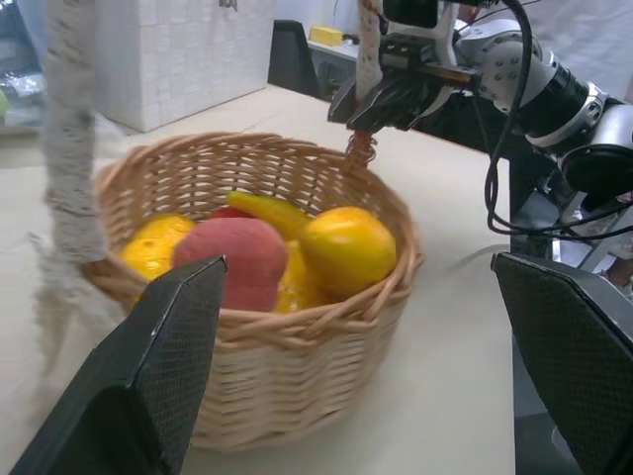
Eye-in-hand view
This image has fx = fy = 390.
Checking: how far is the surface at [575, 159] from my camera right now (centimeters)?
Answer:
34.4 cm from the camera.
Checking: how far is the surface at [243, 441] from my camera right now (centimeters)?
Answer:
18.4 cm from the camera.
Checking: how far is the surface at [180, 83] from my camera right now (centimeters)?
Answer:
54.8 cm from the camera.
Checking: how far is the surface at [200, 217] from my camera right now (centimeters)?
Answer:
30.6 cm from the camera.
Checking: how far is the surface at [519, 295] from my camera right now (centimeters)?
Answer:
8.9 cm from the camera.
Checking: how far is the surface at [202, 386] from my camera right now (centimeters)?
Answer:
7.9 cm from the camera.
